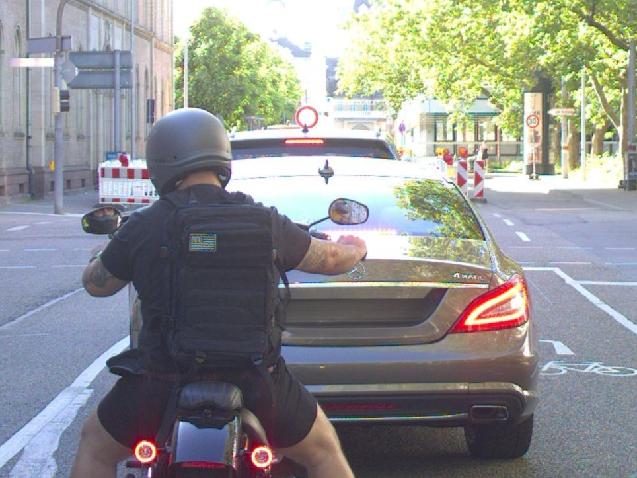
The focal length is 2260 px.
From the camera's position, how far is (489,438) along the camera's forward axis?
10904 mm

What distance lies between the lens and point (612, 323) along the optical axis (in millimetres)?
19016

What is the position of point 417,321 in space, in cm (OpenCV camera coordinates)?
(42, 35, 972)

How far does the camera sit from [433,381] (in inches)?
379

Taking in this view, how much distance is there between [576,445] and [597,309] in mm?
9435

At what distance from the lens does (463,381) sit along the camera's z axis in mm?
9636

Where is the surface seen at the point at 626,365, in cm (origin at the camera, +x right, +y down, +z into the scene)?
(211, 86, 1546)

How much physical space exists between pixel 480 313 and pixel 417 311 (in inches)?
10.6

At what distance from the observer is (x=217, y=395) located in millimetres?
6841

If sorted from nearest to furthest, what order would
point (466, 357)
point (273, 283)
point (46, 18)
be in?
point (273, 283) < point (466, 357) < point (46, 18)

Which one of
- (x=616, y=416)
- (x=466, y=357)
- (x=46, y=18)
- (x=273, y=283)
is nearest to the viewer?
(x=273, y=283)

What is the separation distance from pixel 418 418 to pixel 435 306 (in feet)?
1.58

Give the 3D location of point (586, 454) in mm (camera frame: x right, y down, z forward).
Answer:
(1313, 1048, 11092)

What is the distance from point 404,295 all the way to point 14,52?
4652 cm

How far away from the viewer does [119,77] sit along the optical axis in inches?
2552

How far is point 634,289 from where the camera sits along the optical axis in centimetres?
2361

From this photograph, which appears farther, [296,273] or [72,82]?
[72,82]

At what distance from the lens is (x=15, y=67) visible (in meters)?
55.7

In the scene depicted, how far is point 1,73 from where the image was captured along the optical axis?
2128 inches

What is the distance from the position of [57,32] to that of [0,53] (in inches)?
275

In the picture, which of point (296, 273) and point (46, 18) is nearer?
point (296, 273)

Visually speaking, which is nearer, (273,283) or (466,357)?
(273,283)

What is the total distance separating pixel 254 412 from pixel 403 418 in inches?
122
